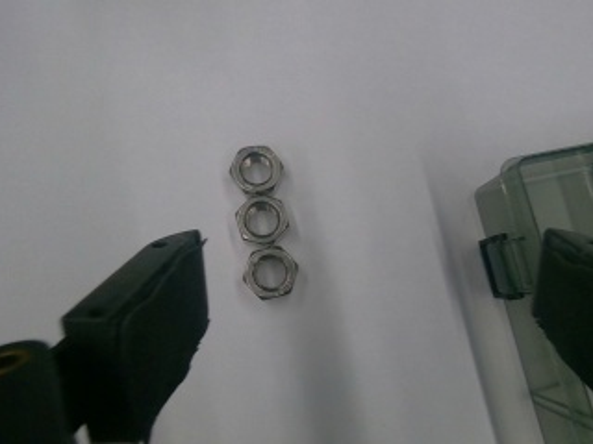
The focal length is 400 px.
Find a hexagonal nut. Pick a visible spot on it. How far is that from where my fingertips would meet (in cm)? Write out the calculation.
Where the fingertips would meet: pixel (364, 245), depth ≈ 11.2 cm
Hexagonal nut: pixel (265, 291), depth ≈ 17.0 cm
Ahead = object depth - fingertip depth = 17.0 - 11.2 = 5.8 cm
Right of the fingertips ≈ -3.7 cm
Down from the fingertips ≈ 2.3 cm
Total distance = sqrt(ahead^2 + right^2 + down^2) = sqrt(5.8^2 + (-3.7)^2 + 2.3^2) = 7.3 cm
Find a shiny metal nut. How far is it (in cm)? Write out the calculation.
Pixel: (256, 169)
Edges: (230, 170), (282, 170)
Span in pixels = 282 - 230 = 52 px
True span ≈ 2.2 cm
Distance from the camera = focal length * true span / span in pixels = 400 * 2.2 / 52 = 16.9 cm
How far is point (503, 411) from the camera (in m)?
0.179
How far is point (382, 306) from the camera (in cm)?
18.1
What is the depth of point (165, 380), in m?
0.073
